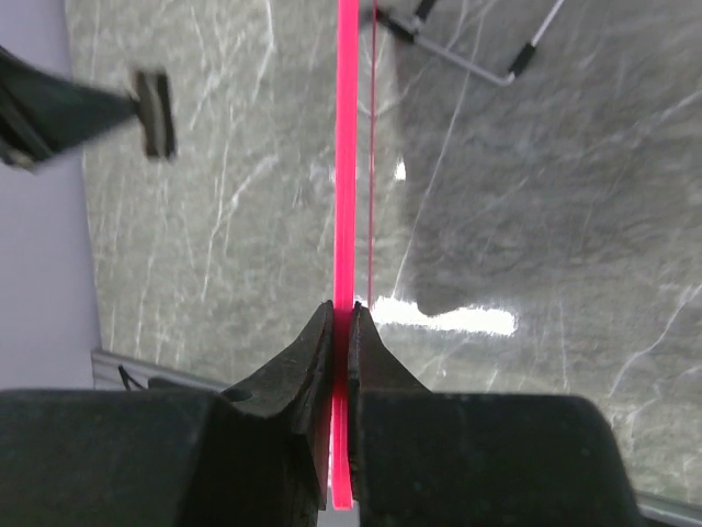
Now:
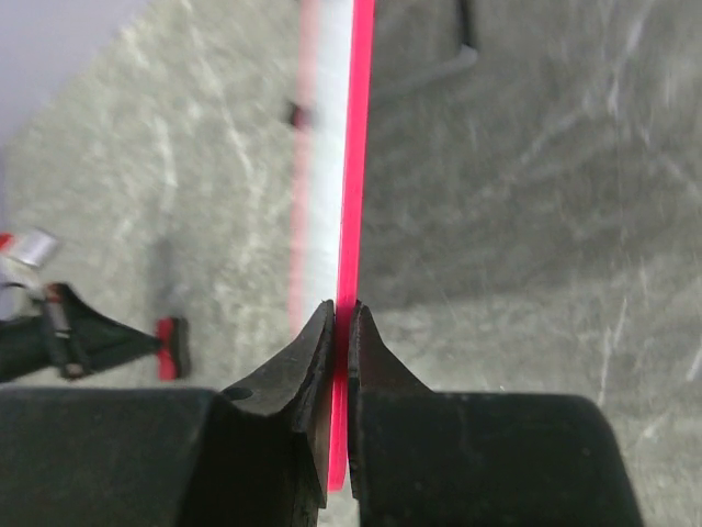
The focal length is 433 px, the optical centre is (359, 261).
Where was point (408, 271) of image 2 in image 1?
[514, 195]
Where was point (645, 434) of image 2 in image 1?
[688, 371]
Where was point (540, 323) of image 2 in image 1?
[628, 267]
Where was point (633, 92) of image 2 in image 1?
out of view
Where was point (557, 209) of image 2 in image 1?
[682, 170]
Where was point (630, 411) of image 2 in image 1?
[682, 352]
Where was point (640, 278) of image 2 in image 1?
out of view
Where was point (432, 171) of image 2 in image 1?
[565, 104]
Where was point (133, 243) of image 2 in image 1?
[221, 102]
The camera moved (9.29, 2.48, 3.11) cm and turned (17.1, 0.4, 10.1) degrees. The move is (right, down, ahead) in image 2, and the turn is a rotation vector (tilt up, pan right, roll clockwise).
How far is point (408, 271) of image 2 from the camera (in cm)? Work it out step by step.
In image 1: (514, 195)
Lens distortion: small
With the camera's turn undone = (514, 195) rotated by (-17.1, -0.4, -10.1) degrees = (507, 299)
Shift in x = 507 - 408 = 99 px
Pixels from centre = 507 - 359 = 148 px
Depth = (focal length * move right - pixels from centre * move ahead) / shift = (433 * 9.29 - 148 * 3.11) / 99 = (4022.57 - 460.28) / 99 = 3562.29 / 99 = 36.0 cm
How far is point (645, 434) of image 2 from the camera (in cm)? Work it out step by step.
In image 1: (688, 371)
Lens distortion: small
With the camera's turn undone = (688, 371) rotated by (-17.1, -0.4, -10.1) degrees = (747, 453)
Shift in x = 747 - 645 = 102 px
Pixels from centre = 747 - 359 = 388 px
Depth = (focal length * move right - pixels from centre * move ahead) / shift = (433 * 9.29 - 388 * 3.11) / 102 = (4022.57 - 1206.68) / 102 = 2815.89 / 102 = 27.6 cm
